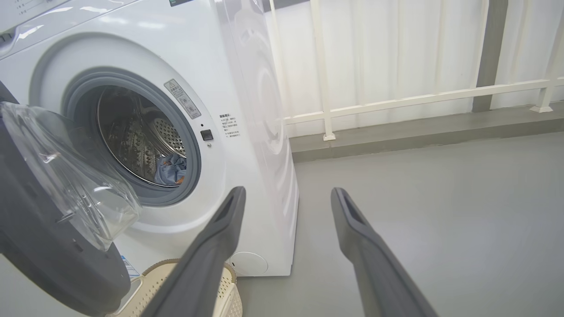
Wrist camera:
Can you estimate how far the washing machine at pixel (x=246, y=79) is from the white railing at pixel (x=396, y=99), in centimeters?
=> 97.8
Give me the range from the camera to the white railing at pixel (x=396, y=99). In centimeters, please.
=> 111.9
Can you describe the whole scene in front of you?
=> A white front-loading washing machine stands on the left with its round door open, and something bluish is visible inside the drum. A pale basket sits on the grey floor below it, and a white railing runs along the back on a low ledge. Two dark gripper fingers reach in from the bottom of the view.
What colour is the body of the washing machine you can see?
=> White
Which one is more distant from the lens: the surface at (x=504, y=146) or the spot at pixel (x=170, y=169)?
=> surface at (x=504, y=146)
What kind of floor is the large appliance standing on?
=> A smooth grey floor
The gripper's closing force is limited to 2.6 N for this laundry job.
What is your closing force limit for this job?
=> My closing force limit is 2.6 N.
